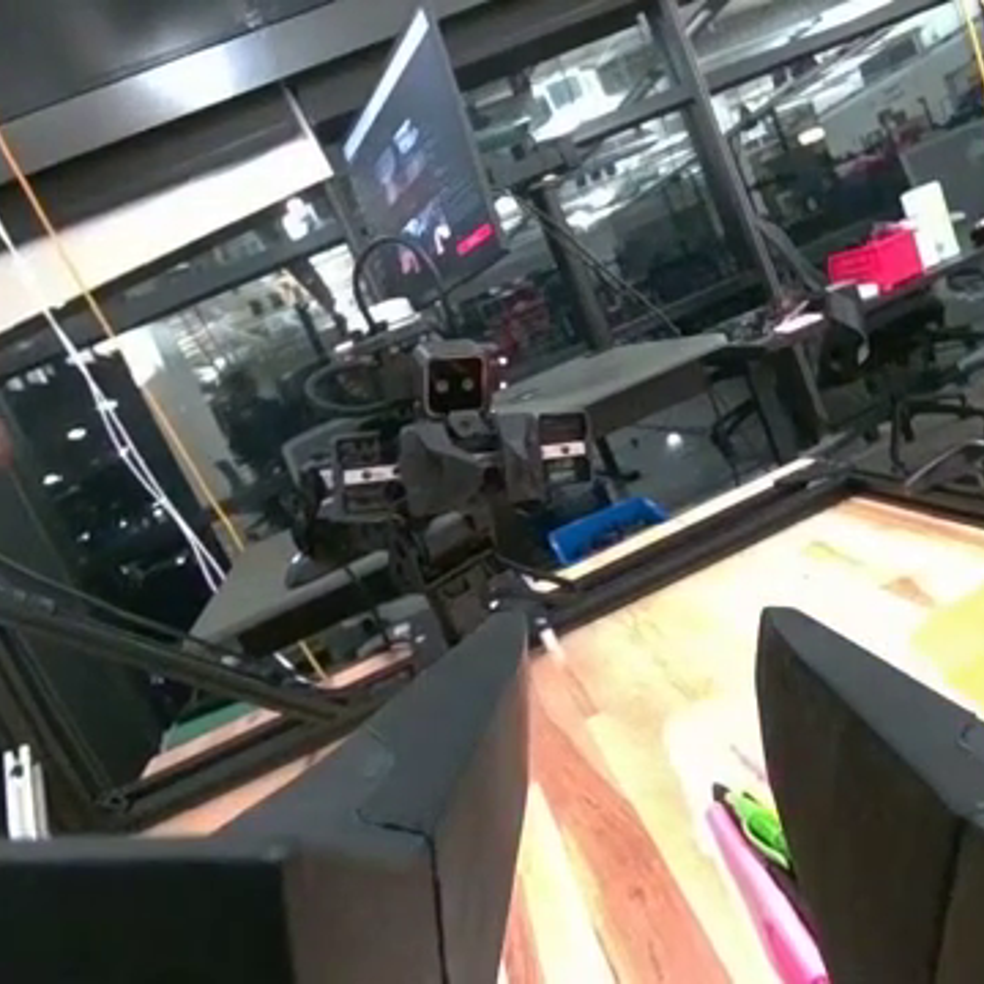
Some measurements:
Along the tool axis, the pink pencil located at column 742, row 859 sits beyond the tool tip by 9 in.
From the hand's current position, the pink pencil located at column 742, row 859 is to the right.
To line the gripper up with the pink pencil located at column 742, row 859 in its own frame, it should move 3 in to the right and 9 in down.
